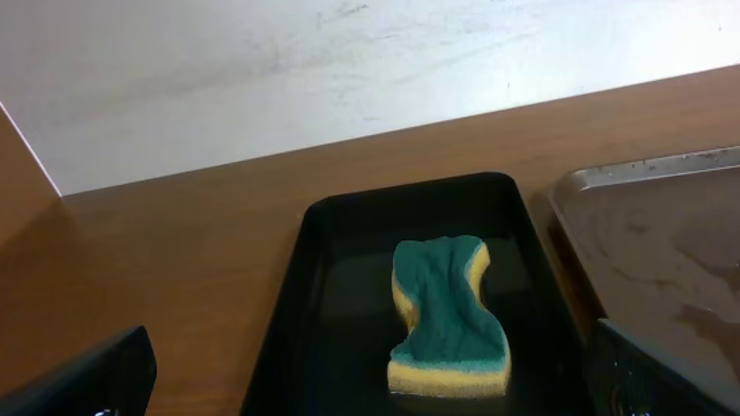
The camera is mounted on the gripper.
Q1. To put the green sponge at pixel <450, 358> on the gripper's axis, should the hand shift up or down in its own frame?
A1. In the gripper's own frame, the vertical direction toward the green sponge at pixel <450, 358> is down.

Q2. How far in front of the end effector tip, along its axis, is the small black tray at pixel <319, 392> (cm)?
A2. It's 12.9 cm.

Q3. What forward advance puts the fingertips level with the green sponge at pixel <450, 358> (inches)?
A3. 4.5 in from the fingertips.

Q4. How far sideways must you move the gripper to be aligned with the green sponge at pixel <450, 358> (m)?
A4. 0.045 m to the right or so.

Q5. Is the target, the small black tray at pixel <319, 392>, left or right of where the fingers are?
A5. It's left for the small black tray at pixel <319, 392>.

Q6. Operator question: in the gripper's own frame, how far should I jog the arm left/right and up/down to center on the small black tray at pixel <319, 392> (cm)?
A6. The sideways and vertical offset from the gripper's axis to the small black tray at pixel <319, 392> is 3.5 cm to the left and 17.3 cm down.

